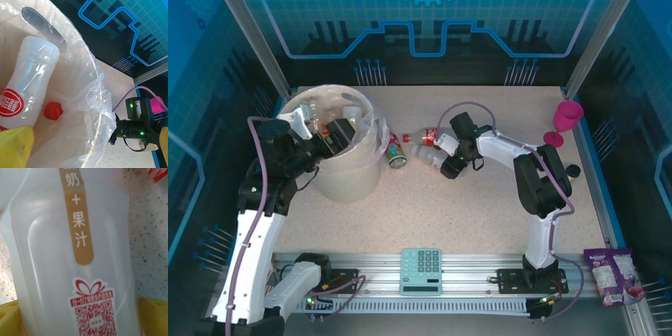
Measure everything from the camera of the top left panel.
To center the gripper on the white bottle located at <26, 80>, go left or right?
[A] left [B] right
A
Along the gripper's forward direction, how far do the fingertips have left to the white bottle located at <26, 80>?
[A] 64.0 cm [B] 34.2 cm [C] 9.7 cm [D] 18.3 cm
C
